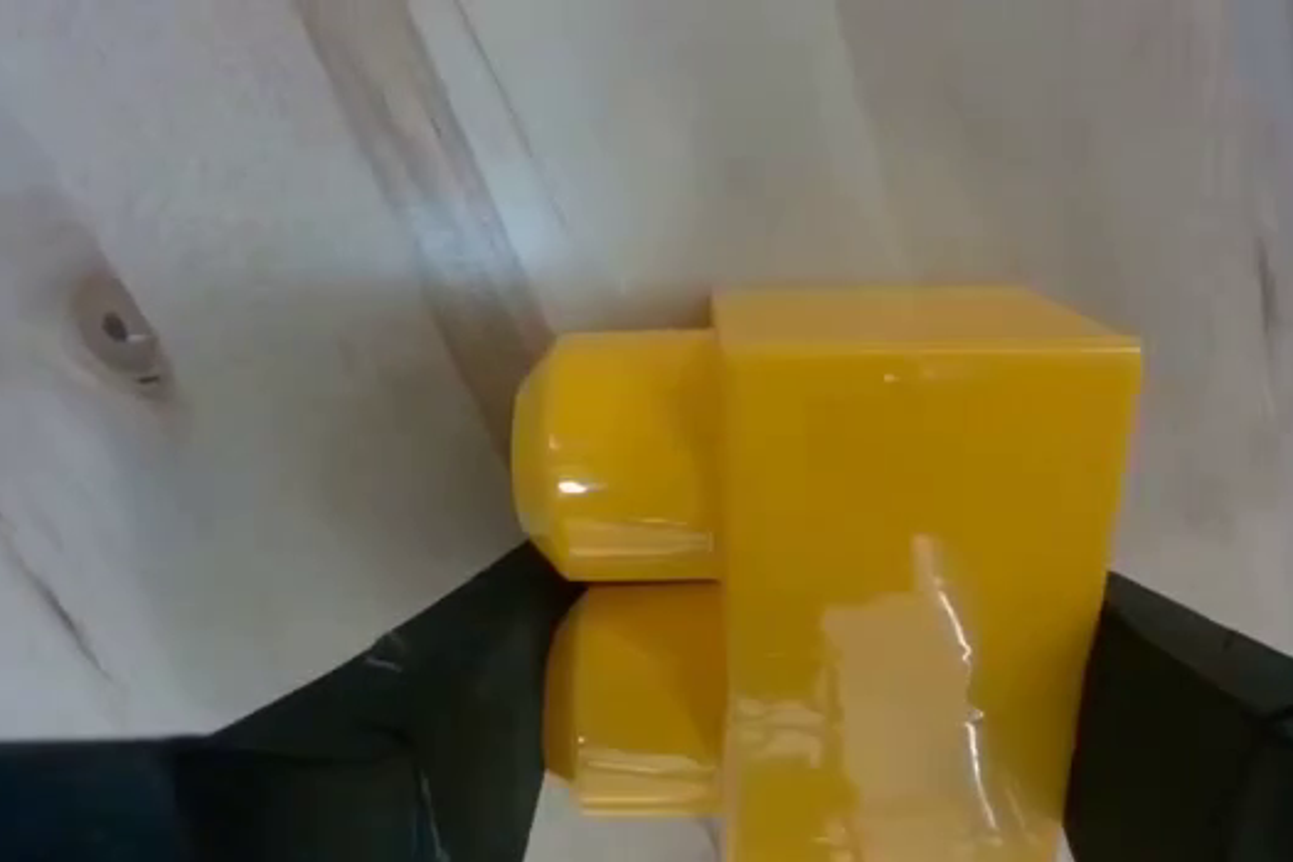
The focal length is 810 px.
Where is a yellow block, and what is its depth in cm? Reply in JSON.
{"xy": [927, 405], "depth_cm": 7.3}
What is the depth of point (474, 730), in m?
0.070
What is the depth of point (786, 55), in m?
0.082
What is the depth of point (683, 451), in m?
0.079
